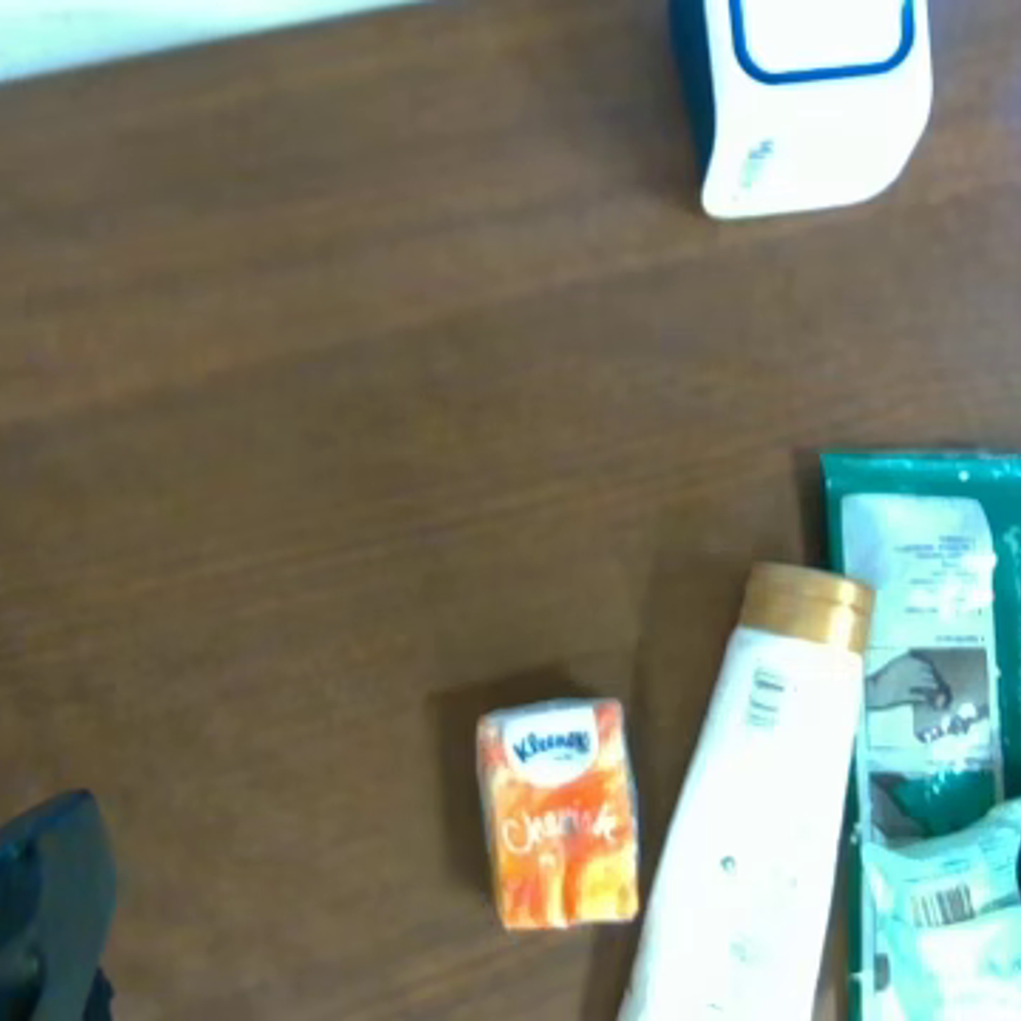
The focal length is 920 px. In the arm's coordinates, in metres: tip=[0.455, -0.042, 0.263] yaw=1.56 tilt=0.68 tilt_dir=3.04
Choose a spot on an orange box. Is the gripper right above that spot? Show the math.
Orange box: at (560, 812)
Where the gripper would land: (517, 750)
Offset right in the image ≈ 0.016 m
Offset up in the image ≈ -0.022 m
Image right, in the arm's axes = (cos(yaw), sin(yaw)) = (cos(1.56), sin(1.56)) = (0.011, 1.000)
Image up, in the arm's axes = (-sin(yaw), cos(yaw)) = (-1.000, 0.011)
Move = offset right × image right + offset up × image up = 0.016 × (0.011, 1.000) + (-0.022) × (-1.000, 0.011) = (0.022, 0.016) m
Goal = tip + move = (0.455, -0.042) + (0.022, 0.016) = (0.477, -0.026) m
Distance to move = √(0.022² + 0.016²) = 0.027 m
Lined up (within 0.02 m)? 0.027 ≥ 0.02, so no
